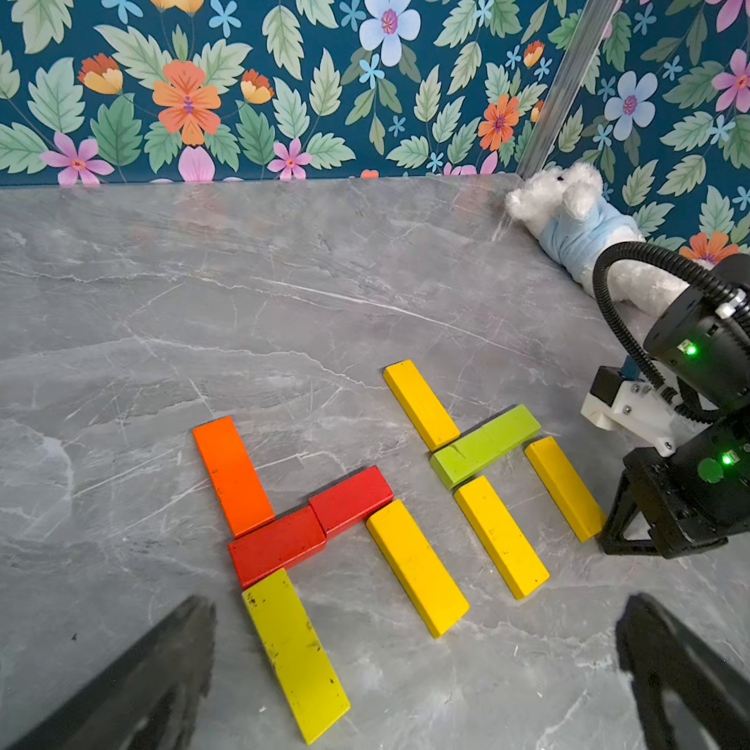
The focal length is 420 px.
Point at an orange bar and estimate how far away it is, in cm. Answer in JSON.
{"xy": [232, 475], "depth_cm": 30.8}
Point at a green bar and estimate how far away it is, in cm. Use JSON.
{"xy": [485, 445], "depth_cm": 38.9}
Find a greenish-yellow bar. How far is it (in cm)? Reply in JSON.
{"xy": [296, 652], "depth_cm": 25.7}
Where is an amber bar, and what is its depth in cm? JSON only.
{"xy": [417, 566], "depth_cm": 30.7}
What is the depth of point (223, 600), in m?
0.27
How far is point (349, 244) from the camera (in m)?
0.53
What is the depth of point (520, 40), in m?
0.65
